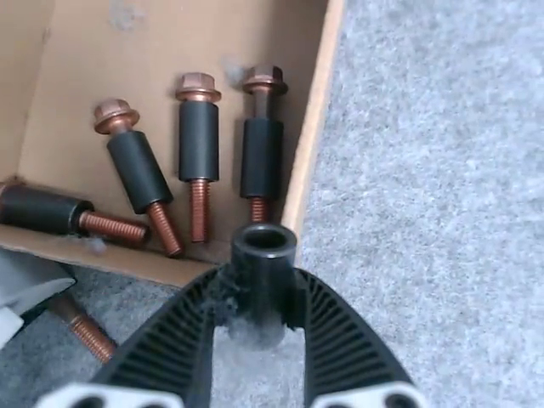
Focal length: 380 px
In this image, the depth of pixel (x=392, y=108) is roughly 7.0 in.
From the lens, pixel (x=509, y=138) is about 6.8 in away.
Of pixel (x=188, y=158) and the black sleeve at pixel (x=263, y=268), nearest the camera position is the black sleeve at pixel (x=263, y=268).
